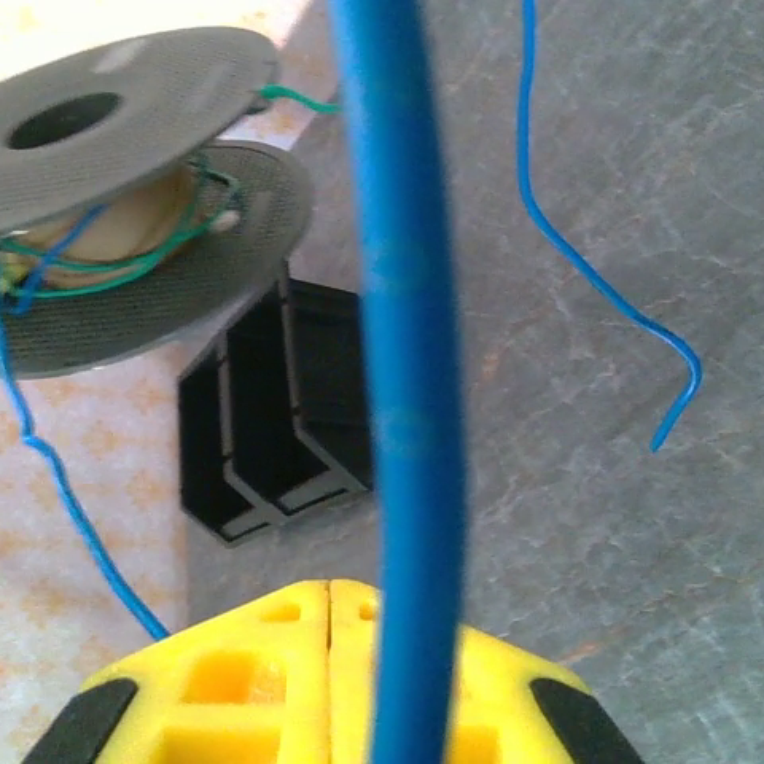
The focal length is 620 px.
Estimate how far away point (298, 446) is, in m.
0.554
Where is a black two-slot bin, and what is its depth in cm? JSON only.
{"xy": [272, 398], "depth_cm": 55.8}
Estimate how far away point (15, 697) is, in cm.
70.3
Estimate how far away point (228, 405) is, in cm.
53.5
